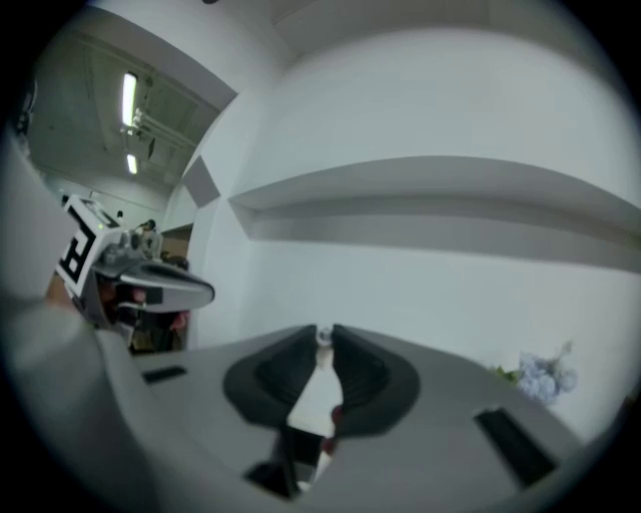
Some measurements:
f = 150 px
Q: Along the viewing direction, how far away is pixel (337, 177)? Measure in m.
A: 0.363 m
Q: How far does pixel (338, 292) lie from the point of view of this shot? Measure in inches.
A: 17.4 in
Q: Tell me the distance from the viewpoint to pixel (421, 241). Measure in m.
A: 0.351 m
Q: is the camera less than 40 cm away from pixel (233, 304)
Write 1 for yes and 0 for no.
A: 0
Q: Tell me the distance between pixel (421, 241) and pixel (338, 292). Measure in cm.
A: 27.1 cm
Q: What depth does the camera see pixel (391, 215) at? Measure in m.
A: 0.400 m
